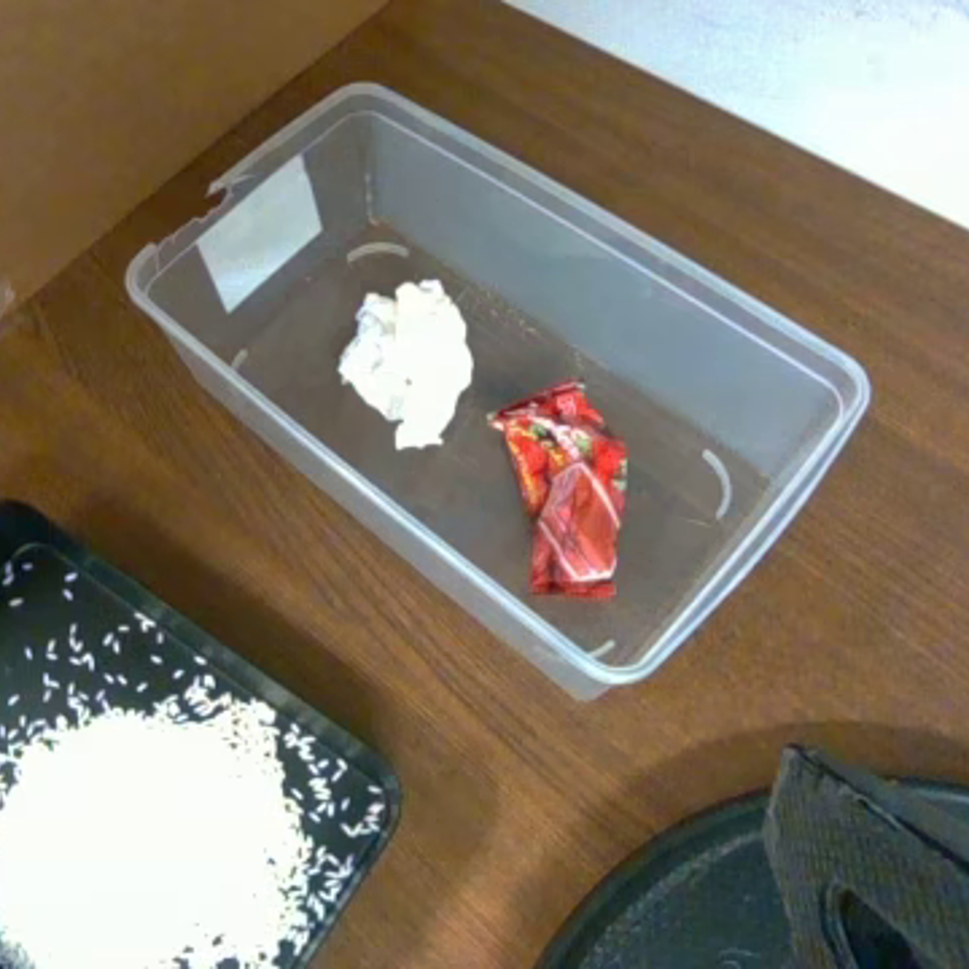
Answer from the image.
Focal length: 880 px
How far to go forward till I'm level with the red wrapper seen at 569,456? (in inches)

13.0 inches

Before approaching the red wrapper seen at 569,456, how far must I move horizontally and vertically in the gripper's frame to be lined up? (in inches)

4.2 inches to the right, 4.2 inches down

